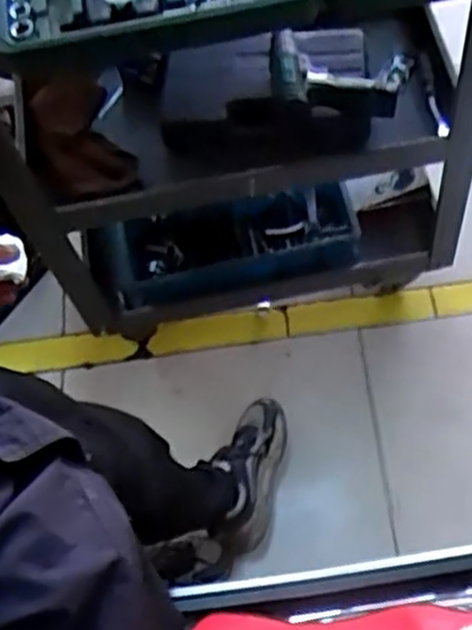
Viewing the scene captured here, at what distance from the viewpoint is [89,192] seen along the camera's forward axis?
118.8cm

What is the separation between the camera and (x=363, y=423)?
150.5cm

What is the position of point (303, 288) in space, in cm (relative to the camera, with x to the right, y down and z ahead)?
(13.4, -5.0, 149.0)

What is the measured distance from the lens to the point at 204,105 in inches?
48.78

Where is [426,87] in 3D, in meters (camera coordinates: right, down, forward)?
(0.315, -0.374, 1.256)

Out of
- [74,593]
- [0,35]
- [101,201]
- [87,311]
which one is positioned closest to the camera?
[74,593]

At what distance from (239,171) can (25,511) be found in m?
0.80

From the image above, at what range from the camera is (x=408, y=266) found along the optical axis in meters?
1.50

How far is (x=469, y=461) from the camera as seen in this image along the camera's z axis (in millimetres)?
1444

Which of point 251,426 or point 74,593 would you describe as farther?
point 251,426

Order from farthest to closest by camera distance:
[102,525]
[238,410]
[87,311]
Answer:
[238,410] > [87,311] > [102,525]

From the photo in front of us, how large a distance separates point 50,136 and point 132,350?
505 millimetres

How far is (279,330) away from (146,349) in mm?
289

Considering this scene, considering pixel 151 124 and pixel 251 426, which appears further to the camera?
pixel 251 426

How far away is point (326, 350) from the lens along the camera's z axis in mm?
1564

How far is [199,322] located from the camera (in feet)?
5.47

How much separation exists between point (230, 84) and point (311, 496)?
80.0cm

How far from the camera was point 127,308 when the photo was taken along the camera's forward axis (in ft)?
4.85

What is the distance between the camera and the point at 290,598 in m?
0.82

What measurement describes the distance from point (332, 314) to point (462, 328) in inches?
12.63

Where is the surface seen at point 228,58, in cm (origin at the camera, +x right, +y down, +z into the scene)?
(-0.9, -40.0, 122.7)

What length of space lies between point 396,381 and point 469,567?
0.71 meters

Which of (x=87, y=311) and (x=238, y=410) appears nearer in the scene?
(x=87, y=311)
